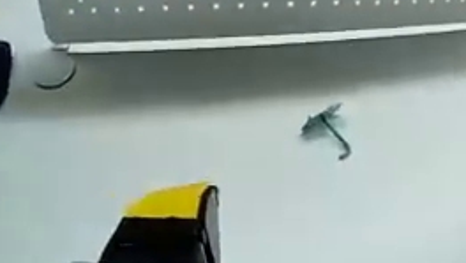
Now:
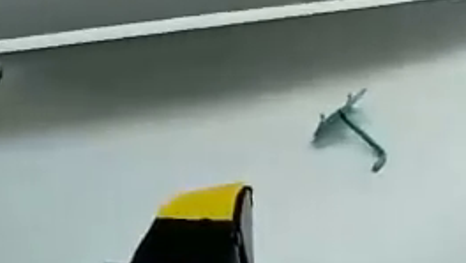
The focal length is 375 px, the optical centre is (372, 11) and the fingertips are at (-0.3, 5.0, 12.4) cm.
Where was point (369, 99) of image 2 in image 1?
[347, 109]
